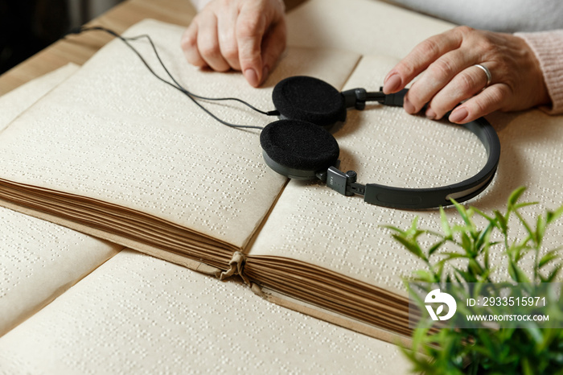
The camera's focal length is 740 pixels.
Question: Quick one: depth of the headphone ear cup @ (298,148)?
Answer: 531 millimetres

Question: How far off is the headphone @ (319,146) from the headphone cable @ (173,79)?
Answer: 153 millimetres

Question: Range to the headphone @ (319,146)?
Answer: 534 millimetres

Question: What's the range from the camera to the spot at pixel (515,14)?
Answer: 704 millimetres

